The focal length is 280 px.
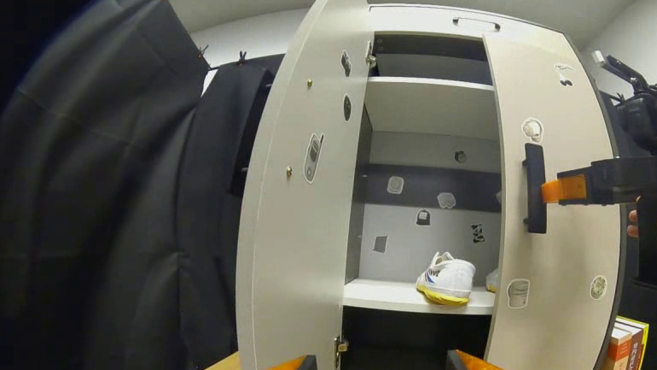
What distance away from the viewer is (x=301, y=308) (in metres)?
0.245

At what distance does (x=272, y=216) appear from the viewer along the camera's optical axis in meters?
0.200

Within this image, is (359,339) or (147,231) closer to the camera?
(359,339)

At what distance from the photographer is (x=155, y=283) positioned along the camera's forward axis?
739 mm

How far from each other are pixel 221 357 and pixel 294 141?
1.133 meters

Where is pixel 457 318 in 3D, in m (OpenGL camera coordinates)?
(0.298, -0.350, -0.515)

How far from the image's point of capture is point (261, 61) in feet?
3.799

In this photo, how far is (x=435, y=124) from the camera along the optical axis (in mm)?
596

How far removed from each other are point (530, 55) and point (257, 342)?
0.701 m

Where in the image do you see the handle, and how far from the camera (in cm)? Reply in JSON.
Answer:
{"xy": [534, 188], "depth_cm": 29.8}

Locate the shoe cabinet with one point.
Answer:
[433, 20]

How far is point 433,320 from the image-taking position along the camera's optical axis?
53.1cm

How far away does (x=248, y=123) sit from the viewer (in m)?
1.059

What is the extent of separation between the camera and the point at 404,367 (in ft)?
1.355

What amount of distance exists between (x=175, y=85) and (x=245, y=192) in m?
0.999

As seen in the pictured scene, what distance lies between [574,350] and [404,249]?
439 mm

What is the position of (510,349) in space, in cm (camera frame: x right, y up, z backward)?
(26.2, -26.9, -26.4)

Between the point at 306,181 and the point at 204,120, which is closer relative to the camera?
the point at 306,181

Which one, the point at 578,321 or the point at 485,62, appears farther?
the point at 485,62
